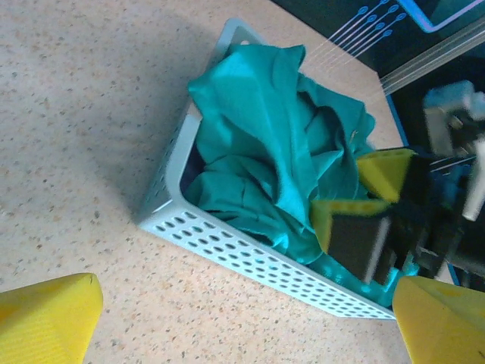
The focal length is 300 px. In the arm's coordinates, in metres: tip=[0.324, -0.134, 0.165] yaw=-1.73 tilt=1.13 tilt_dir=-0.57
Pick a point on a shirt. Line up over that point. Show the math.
Shirt: pixel (265, 152)
Where the gripper would land: (100, 315)
Gap right in the picture ≈ 0.052 m
Gap up in the picture ≈ 0.098 m
Picture right, in the arm's axes = (cos(yaw), sin(yaw)) = (cos(-1.73), sin(-1.73)) = (-0.159, -0.987)
Picture up, in the arm's axes = (-sin(yaw), cos(yaw)) = (0.987, -0.159)
Move = gap right × picture right + gap up × picture up = 0.052 × (-0.159, -0.987) + 0.098 × (0.987, -0.159) = (0.088, -0.067) m
New position = tip + move = (0.324, -0.134) + (0.088, -0.067) = (0.412, -0.201) m
Length of the move = √(0.088² + (-0.067)²) = 0.111 m
Lined up to begin with (within 0.02 m)? 0.111 ≥ 0.02, so no
